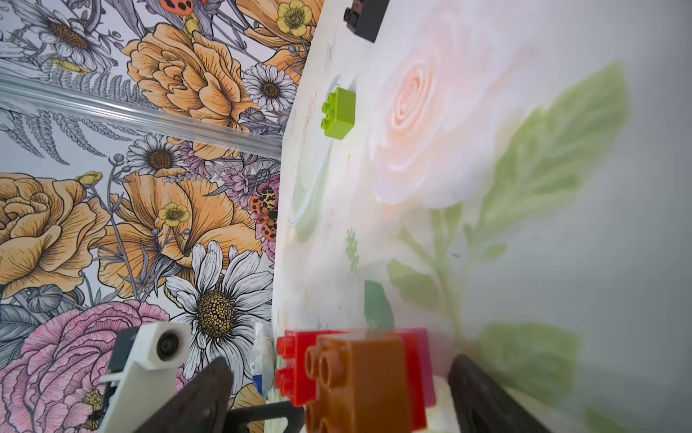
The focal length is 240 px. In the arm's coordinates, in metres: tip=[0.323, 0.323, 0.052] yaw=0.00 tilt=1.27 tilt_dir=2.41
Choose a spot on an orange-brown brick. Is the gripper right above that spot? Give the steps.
Orange-brown brick: at (373, 391)
Going straight down, the gripper lands at: (436, 353)
Gap right in the picture ≈ 0.024 m (measured in the arm's xy plane; from this camera angle, the point appears left of the landing spot)
Gap up in the picture ≈ -0.001 m
Picture right, in the arm's axes = (cos(yaw), sin(yaw)) = (cos(0.00), sin(0.00)) = (1.000, 0.000)
Picture up, in the arm's axes = (-sin(yaw), cos(yaw)) = (0.000, 1.000)
Move = gap right * picture right + gap up * picture up = 0.024 * (1.000, 0.000) + (-0.001) * (0.000, 1.000) = (0.024, -0.001) m
New position = tip + move = (0.323, 0.323) + (0.024, -0.001) = (0.347, 0.322) m
Distance to move = sqrt(0.024^2 + (-0.001)^2) = 0.024 m
Lined up (within 0.02 m)? 0.024 >= 0.02, so no
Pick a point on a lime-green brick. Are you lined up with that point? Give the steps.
Lime-green brick: at (340, 105)
Going straight down, the gripper lands at: (436, 353)
Gap right in the picture ≈ -0.087 m
Gap up in the picture ≈ 0.182 m
Picture right, in the arm's axes = (cos(yaw), sin(yaw)) = (cos(0.00), sin(0.00)) = (1.000, 0.000)
Picture up, in the arm's axes = (-sin(yaw), cos(yaw)) = (0.000, 1.000)
Move = gap right * picture right + gap up * picture up = -0.087 * (1.000, 0.000) + 0.182 * (0.000, 1.000) = (-0.087, 0.182) m
New position = tip + move = (0.323, 0.323) + (-0.087, 0.182) = (0.236, 0.505) m
Distance to move = sqrt((-0.087)^2 + 0.182^2) = 0.202 m
Lined up (within 0.02 m)? 0.202 >= 0.02, so no
